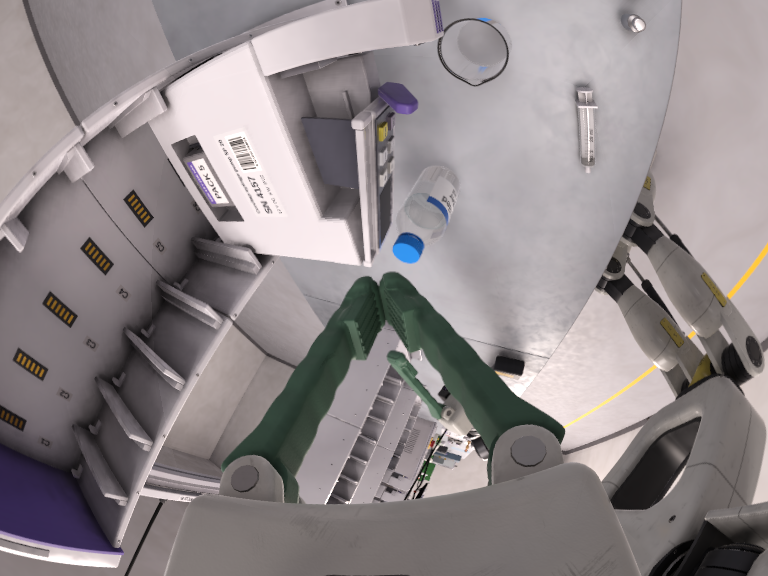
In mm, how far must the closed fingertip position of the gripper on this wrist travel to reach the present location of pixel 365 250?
86

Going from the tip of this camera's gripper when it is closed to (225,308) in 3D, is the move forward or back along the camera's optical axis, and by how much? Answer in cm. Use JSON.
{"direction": "forward", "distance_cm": 11.9}

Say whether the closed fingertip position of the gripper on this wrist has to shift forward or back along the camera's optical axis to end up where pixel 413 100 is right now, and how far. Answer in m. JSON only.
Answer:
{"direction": "back", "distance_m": 0.021}

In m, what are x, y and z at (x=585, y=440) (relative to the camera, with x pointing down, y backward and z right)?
(2.424, -3.507, 3.203)

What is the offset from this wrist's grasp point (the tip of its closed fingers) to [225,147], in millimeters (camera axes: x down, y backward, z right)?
(-119, -20, -127)

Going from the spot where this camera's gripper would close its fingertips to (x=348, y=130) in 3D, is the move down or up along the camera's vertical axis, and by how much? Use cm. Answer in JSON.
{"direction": "up", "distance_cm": 11.1}

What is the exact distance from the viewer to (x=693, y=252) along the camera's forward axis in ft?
2.83

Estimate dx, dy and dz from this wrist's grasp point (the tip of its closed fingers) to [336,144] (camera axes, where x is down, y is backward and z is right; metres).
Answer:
(-0.107, -0.013, -0.032)

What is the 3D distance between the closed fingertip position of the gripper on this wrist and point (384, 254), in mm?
518

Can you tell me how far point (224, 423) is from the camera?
5871mm

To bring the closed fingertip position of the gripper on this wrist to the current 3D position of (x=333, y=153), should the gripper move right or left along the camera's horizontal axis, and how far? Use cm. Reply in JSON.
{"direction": "left", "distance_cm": 3.6}

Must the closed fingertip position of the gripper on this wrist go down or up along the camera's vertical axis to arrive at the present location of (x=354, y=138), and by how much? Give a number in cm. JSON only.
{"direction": "up", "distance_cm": 10.7}

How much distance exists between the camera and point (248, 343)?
250.20 inches

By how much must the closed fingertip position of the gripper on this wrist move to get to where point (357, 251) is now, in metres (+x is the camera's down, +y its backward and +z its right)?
(-0.038, -0.083, -0.022)

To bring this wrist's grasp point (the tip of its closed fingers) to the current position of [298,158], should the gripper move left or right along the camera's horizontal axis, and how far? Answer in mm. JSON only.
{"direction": "left", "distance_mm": 61}

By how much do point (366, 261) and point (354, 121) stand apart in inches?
5.21

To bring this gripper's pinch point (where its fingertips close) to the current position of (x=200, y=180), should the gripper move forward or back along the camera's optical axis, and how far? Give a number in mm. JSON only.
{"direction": "forward", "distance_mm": 63}

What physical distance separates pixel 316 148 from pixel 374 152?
45mm

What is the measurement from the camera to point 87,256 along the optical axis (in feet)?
0.69

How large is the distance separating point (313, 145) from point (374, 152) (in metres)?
0.05
